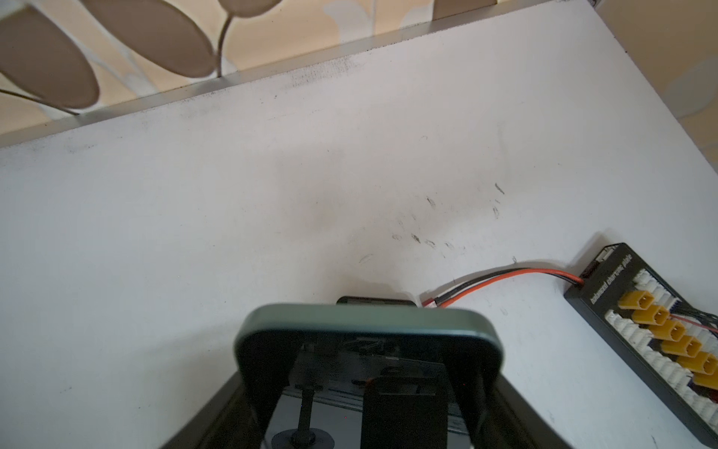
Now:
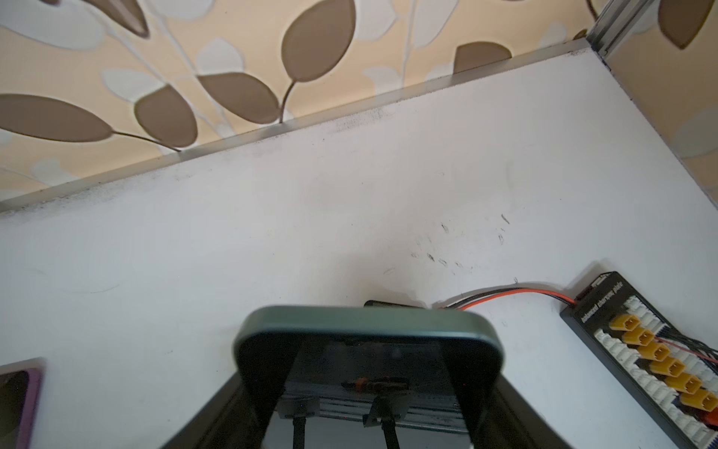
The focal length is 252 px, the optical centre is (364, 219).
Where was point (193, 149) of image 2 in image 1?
[96, 112]
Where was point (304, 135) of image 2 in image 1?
[251, 92]
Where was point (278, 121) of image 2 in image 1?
[216, 75]
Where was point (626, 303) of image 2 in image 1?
[636, 278]
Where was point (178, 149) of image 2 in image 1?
[75, 112]
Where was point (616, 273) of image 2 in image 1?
[624, 244]
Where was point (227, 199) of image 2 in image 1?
[148, 177]
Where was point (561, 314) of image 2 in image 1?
[565, 296]
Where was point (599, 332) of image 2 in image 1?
[610, 313]
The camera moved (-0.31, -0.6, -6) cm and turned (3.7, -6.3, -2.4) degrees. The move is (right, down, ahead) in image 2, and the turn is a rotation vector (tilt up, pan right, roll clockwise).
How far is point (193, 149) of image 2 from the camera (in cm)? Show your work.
Same point in image 1: (96, 112)
Lens distortion: small, but non-square pixels can throw off triangulation
Depth by eye ≈ 36.6 cm
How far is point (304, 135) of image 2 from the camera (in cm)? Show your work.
Same point in image 1: (251, 92)
Lens distortion: small, but non-square pixels can throw off triangulation
Depth by eye ≈ 37.0 cm
